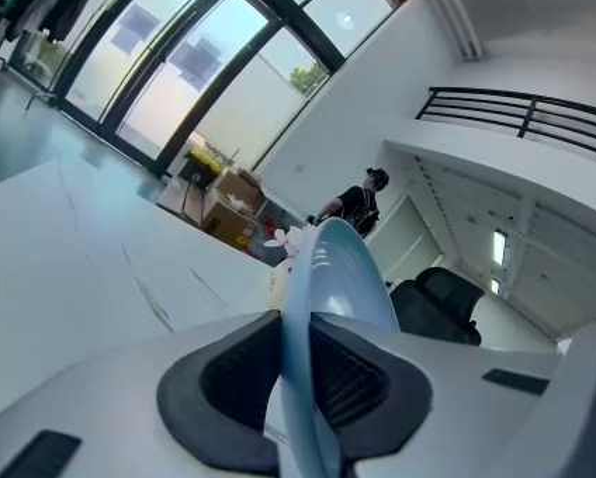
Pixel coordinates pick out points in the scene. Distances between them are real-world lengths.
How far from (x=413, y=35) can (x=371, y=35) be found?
758mm

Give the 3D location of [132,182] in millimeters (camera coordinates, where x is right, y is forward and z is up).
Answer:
(-1650, 1727, 525)

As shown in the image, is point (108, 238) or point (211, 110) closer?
point (108, 238)

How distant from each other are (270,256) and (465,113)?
10.530 ft

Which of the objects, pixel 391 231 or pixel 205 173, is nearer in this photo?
pixel 205 173

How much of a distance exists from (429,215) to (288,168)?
325.4cm

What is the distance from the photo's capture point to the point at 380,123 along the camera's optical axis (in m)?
2.603

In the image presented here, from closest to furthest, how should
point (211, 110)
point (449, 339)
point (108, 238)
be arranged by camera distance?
point (108, 238), point (449, 339), point (211, 110)

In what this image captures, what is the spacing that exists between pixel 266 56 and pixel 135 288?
2832mm

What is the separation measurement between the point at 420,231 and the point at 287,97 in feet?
12.645

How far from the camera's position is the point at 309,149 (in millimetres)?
2457

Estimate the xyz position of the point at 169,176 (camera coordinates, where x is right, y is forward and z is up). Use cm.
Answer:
(-156.0, 223.7, 72.5)

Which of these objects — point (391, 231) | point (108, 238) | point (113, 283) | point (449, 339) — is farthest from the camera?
point (391, 231)

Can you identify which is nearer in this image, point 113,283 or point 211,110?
point 113,283

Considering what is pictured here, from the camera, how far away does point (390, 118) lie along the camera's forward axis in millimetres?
2626

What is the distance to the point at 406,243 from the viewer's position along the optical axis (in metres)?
4.360

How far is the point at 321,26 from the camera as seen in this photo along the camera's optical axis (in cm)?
192.5

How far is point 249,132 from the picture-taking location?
2367 millimetres

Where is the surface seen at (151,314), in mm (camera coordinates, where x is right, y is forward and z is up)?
(-182, 232, -100)

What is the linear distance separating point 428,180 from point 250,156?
121.90 inches

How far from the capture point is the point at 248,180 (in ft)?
6.955

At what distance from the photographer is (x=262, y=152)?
2.543 meters

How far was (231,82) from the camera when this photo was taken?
1.961 meters
